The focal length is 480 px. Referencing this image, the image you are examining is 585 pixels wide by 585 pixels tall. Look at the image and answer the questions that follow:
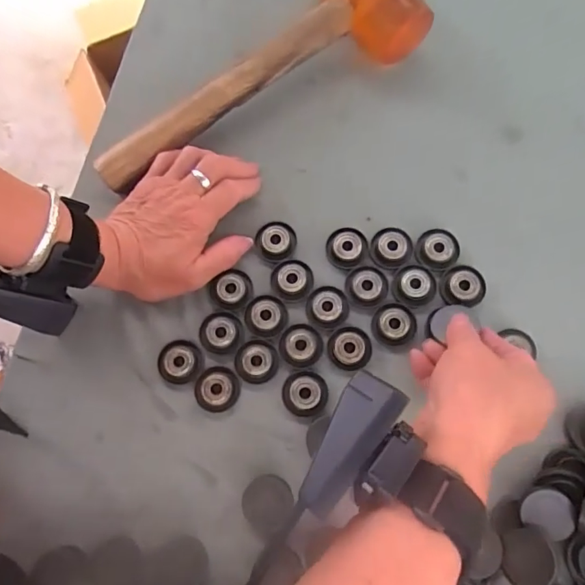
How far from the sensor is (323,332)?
35.2 cm

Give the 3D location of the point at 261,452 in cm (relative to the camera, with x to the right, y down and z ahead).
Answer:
(-2.2, 11.3, 33.4)

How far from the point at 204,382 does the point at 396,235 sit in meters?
0.18

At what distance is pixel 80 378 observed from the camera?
1.155 ft

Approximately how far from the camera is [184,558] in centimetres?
31.9

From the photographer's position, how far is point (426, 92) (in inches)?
15.87

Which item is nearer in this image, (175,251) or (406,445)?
(406,445)

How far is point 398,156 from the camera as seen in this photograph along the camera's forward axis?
40.2cm

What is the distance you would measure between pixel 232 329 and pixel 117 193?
14.7 cm

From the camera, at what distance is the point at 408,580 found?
19.5cm

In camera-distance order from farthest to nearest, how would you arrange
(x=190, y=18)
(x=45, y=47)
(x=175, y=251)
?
(x=45, y=47) > (x=190, y=18) > (x=175, y=251)

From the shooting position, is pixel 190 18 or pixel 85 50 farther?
pixel 85 50

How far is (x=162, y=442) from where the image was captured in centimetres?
33.9

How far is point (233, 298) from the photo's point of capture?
35.7 centimetres

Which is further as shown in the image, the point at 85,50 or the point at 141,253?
the point at 85,50

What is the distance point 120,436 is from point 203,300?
0.11 meters

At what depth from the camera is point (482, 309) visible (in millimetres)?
348

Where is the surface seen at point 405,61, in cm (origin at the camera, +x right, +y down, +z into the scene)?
(9.6, -19.7, 40.4)

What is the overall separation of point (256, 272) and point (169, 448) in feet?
0.47

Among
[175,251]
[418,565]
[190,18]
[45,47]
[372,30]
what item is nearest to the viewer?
[418,565]

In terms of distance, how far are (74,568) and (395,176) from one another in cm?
37.6

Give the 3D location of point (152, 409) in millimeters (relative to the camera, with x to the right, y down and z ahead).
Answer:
(-101, 84, 343)

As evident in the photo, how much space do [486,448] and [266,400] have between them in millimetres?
157
